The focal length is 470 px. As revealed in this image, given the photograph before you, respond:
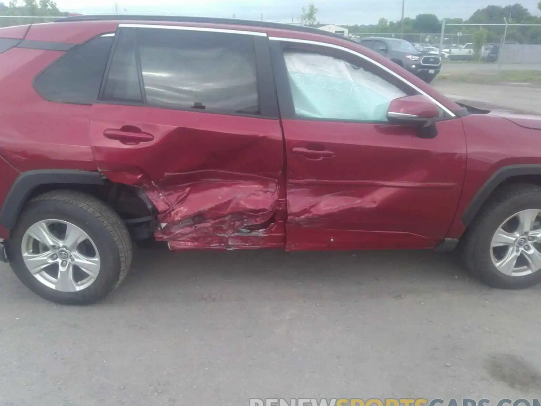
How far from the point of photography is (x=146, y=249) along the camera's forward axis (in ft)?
14.2

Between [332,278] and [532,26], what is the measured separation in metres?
24.0

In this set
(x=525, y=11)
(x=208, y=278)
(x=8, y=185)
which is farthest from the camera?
(x=525, y=11)

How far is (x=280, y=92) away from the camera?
323cm

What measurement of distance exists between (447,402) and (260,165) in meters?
1.80

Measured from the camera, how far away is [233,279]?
3.85 meters

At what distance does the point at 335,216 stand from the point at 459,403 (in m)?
1.36

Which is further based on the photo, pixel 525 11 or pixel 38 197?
pixel 525 11

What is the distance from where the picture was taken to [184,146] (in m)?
3.10

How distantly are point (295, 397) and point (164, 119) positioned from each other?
1.88 meters

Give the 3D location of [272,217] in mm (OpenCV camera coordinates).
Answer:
(17, 106, 3404)

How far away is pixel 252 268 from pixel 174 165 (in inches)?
50.9

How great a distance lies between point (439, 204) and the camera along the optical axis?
11.1 ft

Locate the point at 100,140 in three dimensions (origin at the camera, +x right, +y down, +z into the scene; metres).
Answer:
(-1.11, -0.41, 3.04)

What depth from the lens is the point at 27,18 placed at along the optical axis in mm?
17416

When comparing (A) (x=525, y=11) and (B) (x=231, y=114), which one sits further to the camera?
(A) (x=525, y=11)

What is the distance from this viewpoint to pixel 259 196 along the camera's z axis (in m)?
3.31

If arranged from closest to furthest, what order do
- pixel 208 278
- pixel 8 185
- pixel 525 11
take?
pixel 8 185
pixel 208 278
pixel 525 11

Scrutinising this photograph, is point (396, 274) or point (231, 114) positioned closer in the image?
point (231, 114)

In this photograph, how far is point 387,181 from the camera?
3295 mm

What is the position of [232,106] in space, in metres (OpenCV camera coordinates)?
(-0.26, -0.66, 3.20)

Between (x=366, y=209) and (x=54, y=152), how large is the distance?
214 cm

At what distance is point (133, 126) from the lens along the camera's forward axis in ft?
10.0
